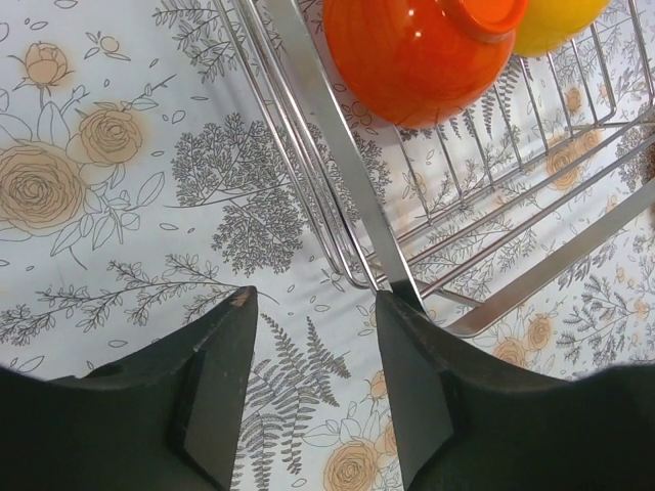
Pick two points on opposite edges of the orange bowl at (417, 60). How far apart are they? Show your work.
Actual size ≈ 8.8 cm
Edges: (336, 63), (505, 63)
Size in pixels = 505 - 336 = 169 px
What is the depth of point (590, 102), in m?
0.344
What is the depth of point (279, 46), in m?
0.226
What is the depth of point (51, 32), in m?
0.181
